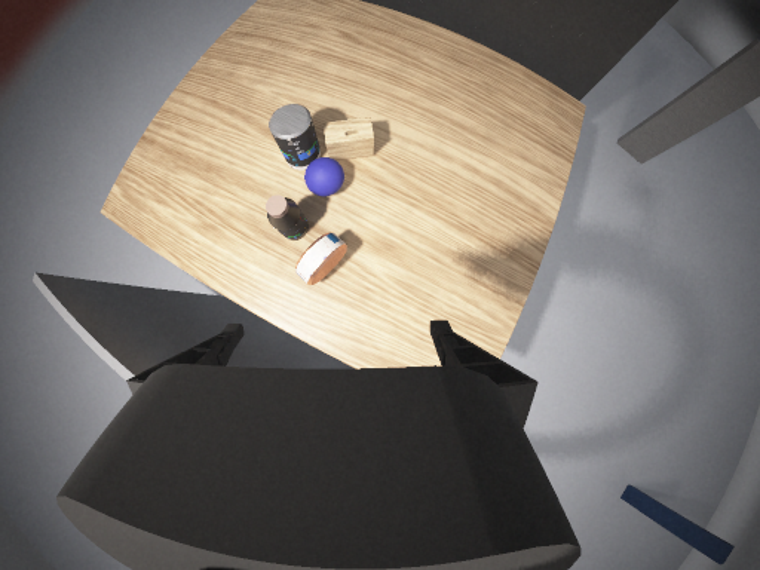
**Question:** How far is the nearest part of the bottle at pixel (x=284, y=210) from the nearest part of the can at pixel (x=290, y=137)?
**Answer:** 8.1 cm

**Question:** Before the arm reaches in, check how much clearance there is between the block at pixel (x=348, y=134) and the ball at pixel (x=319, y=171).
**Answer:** 1.1 cm

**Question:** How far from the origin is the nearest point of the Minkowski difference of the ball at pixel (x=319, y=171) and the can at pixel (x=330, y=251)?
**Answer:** 6.9 cm

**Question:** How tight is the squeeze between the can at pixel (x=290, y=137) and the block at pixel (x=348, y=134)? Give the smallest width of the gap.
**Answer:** 1.4 cm

